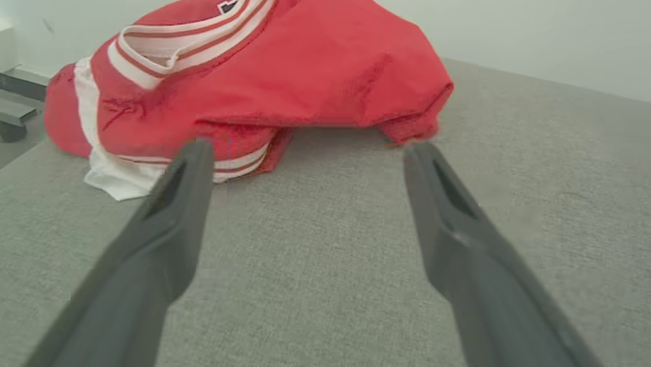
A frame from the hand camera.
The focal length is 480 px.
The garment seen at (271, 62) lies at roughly 30.7 cm from the camera.
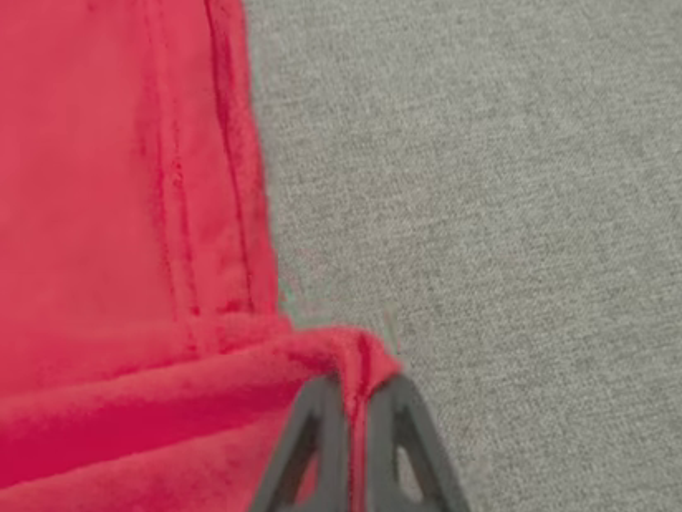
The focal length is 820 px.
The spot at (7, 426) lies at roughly 15.1 cm from the camera.
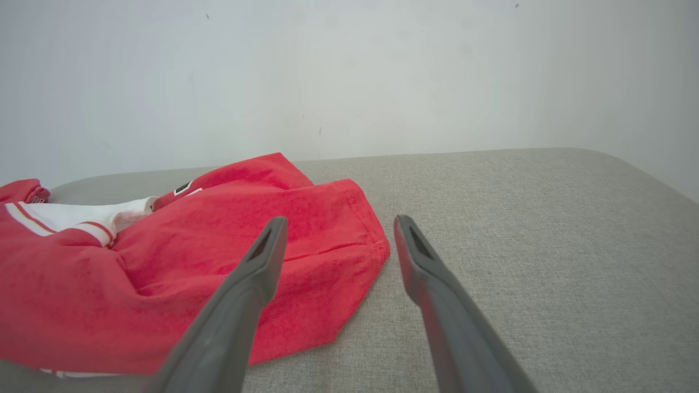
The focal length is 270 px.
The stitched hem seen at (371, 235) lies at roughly 23.4 cm from the camera.
